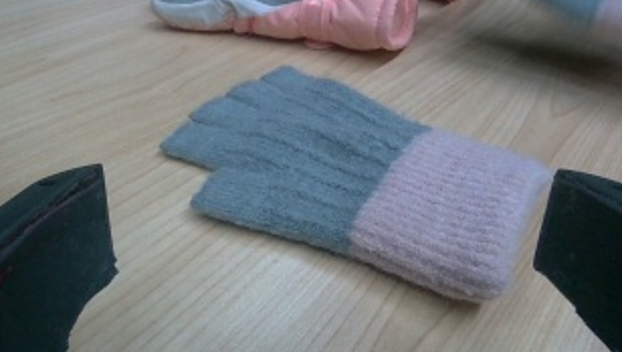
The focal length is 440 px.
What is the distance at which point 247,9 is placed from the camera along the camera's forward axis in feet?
0.968

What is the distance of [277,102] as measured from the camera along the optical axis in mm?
229

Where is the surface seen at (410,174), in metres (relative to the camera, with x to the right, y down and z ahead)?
(0.039, 0.000, 0.176)

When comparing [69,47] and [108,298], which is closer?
[108,298]

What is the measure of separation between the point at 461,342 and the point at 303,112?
0.127 m

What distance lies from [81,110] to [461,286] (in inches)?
8.30

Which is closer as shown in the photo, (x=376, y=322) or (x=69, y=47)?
(x=376, y=322)

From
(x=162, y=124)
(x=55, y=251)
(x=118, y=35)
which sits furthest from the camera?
(x=118, y=35)

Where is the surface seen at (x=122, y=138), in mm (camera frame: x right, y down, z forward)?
(-96, -19, 217)

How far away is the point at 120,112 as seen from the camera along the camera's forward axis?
235mm

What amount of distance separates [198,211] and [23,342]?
0.118m

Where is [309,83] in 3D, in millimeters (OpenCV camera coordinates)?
(-1, -51, 241)

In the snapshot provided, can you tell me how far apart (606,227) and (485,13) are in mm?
337

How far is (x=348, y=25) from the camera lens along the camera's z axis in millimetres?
275

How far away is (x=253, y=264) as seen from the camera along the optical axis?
0.160 m

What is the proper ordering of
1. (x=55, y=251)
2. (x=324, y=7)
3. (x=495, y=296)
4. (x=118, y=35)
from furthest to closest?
(x=118, y=35)
(x=324, y=7)
(x=495, y=296)
(x=55, y=251)

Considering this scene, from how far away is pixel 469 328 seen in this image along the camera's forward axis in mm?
144

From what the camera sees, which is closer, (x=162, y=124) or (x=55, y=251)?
(x=55, y=251)

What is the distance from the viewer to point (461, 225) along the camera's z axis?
151 mm

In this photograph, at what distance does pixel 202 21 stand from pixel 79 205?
0.267 m

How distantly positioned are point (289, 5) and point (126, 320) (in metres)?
0.226

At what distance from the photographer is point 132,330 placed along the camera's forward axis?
13.7 centimetres

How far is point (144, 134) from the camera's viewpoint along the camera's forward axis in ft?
0.723
